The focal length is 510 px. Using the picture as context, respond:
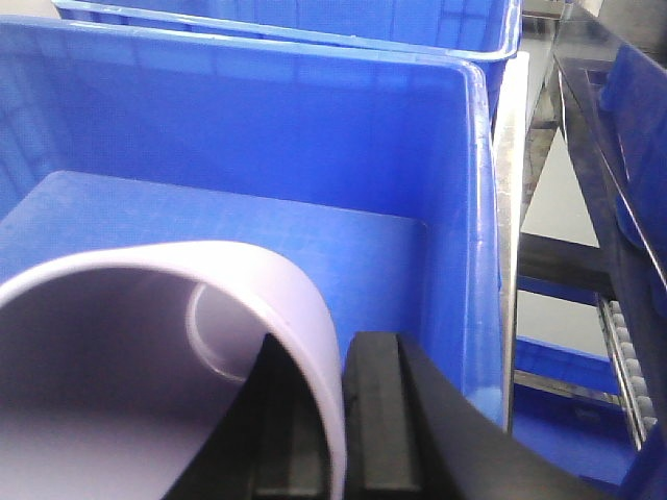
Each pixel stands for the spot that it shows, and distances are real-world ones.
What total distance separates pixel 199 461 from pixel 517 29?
1.463 ft

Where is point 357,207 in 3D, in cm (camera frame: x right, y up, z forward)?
(2.4, 2.4, 48.8)

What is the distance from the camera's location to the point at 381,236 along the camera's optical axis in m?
0.47

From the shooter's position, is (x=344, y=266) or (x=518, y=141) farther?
(x=518, y=141)

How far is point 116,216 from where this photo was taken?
19.15 inches

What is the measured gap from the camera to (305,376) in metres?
0.09

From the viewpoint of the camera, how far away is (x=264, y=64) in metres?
0.41

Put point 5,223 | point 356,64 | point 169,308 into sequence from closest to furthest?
point 169,308
point 356,64
point 5,223

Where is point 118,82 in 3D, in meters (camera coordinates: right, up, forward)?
(-0.185, 0.130, 0.446)

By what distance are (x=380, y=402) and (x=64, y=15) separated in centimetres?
51.3

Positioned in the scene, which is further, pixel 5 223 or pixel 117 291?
pixel 5 223

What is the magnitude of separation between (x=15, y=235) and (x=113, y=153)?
11.4 cm

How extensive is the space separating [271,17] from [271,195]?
0.37 meters

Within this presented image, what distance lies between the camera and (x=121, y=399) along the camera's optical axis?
0.447 ft

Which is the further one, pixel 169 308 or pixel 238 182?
pixel 238 182

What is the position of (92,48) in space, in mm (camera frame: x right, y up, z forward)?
(-200, 153, 429)

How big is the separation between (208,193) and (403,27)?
37.5 centimetres

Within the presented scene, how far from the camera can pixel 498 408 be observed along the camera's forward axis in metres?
0.18

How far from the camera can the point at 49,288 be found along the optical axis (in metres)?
0.10

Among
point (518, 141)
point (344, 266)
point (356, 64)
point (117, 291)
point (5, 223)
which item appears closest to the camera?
point (117, 291)

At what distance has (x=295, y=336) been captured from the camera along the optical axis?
88 millimetres

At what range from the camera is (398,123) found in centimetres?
41.7
